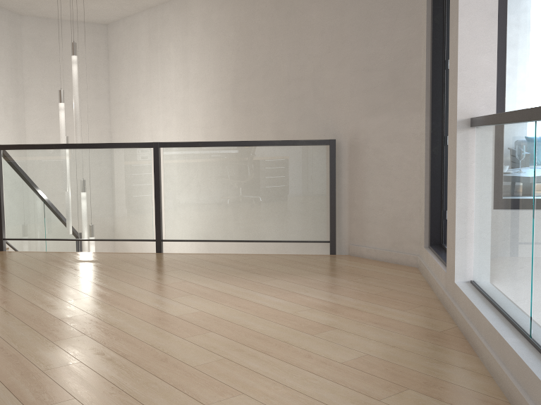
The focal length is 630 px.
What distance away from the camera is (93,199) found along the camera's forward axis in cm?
566

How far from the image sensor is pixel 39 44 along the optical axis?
821cm

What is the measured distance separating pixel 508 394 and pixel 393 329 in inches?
36.6

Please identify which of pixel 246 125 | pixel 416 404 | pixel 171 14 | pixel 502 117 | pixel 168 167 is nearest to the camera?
pixel 416 404

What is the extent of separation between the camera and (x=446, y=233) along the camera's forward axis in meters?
4.55

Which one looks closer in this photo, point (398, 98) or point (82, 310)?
point (82, 310)

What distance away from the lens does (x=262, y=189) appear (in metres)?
5.50

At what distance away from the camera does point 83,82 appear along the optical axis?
8.64 m

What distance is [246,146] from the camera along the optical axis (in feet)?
18.0

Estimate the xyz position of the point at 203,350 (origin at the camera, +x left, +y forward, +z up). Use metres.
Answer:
(0.32, 2.97, -0.71)

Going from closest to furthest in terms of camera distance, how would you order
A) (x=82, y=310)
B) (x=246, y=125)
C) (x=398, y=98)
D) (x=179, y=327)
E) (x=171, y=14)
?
(x=179, y=327) → (x=82, y=310) → (x=398, y=98) → (x=246, y=125) → (x=171, y=14)

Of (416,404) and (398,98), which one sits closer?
(416,404)

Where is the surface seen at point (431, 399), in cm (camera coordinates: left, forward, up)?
(-61, 242, -75)

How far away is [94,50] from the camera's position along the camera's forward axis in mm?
8710

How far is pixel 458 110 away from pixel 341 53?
2.14m

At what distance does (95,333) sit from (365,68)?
3.13 metres

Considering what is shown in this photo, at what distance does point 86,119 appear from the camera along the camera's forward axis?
28.6 ft

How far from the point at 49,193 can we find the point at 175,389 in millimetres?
3697

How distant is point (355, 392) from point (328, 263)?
2.62 metres

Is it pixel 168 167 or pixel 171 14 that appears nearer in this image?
pixel 168 167

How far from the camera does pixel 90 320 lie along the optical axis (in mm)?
3486

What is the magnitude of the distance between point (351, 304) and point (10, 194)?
11.7ft

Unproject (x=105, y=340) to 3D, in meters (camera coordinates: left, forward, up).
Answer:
(0.83, 3.12, -0.70)
